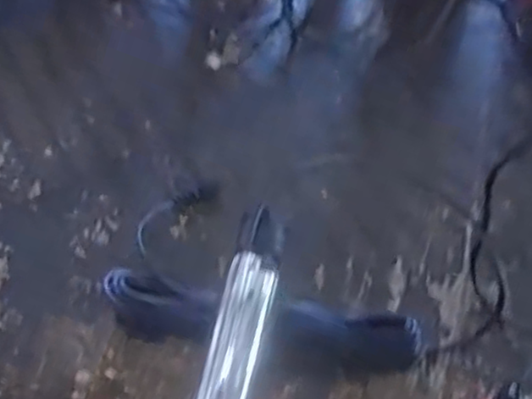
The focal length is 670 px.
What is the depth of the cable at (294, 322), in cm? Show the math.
Endpoints: (106, 301), (421, 355)
Real size ≈ 35.4 cm
Apparent size = √((421 − 106)² + (355 − 301)²) = 320 px
Depth = focal length × real size / apparent size = 670 × 35.4 / 320 = 74.1 cm
